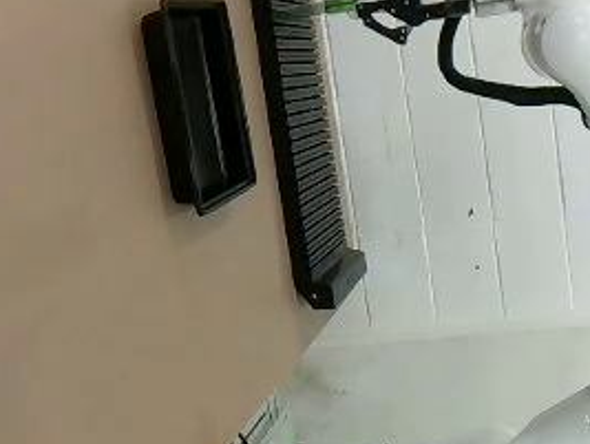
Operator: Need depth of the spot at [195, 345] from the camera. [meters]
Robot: About 0.711 meters.
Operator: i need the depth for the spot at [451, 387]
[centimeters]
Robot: 214.3 centimeters or so.
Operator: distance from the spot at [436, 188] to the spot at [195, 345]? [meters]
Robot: Around 1.499 meters, point to point.
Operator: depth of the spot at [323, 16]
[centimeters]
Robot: Close to 214.5 centimeters.
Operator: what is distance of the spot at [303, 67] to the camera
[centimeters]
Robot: About 101.6 centimeters from the camera.
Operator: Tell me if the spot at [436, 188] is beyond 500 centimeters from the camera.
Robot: No.
